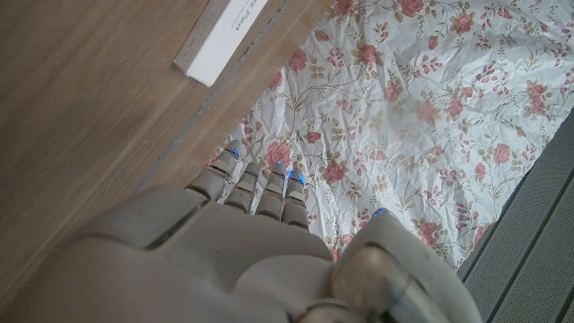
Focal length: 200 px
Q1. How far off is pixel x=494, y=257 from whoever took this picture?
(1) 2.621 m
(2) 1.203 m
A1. (2)

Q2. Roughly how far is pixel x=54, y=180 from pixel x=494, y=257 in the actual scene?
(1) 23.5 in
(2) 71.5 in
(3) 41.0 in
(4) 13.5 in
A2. (2)

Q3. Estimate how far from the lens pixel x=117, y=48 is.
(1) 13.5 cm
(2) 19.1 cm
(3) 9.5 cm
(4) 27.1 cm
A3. (1)

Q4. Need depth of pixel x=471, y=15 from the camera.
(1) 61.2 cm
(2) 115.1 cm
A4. (1)

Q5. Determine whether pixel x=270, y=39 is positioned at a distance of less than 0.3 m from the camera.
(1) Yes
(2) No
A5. (2)

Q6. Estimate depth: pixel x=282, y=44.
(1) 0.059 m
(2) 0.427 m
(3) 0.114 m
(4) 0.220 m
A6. (2)

